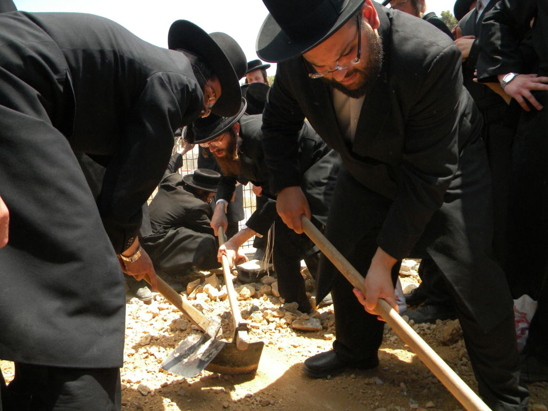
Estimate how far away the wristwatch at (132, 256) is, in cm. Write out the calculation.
Opposite edges: (120, 258), (141, 248)
True size ≈ 6.9 cm
Apparent size = √((141 - 120)² + (258 - 248)²) = 23 px
Focal length ≈ 440 px
Distance from the camera = focal length · true size / apparent size = 440 · 6.9 / 23 = 132.0 cm
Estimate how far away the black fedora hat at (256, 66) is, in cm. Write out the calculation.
Opposite edges: (247, 69), (270, 64)
True size ≈ 22.9 cm
Apparent size = √((270 - 247)² + (69 - 64)²) = 24 px
Distance from the camera = focal length · true size / apparent size = 440 · 22.9 / 24 = 419.8 cm
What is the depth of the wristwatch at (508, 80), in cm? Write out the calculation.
Opposite edges: (516, 73), (502, 89)
True size ≈ 7.4 cm
Apparent size = √((516 - 502)² + (89 - 73)²) = 21 px
Distance from the camera = focal length · true size / apparent size = 440 · 7.4 / 21 = 155.0 cm
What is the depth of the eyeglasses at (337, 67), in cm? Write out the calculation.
Opposite edges: (308, 76), (361, 27)
True size ≈ 17.4 cm
Apparent size = √((361 - 308)² + (76 - 27)²) = 72 px
Distance from the camera = focal length · true size / apparent size = 440 · 17.4 / 72 = 106.3 cm
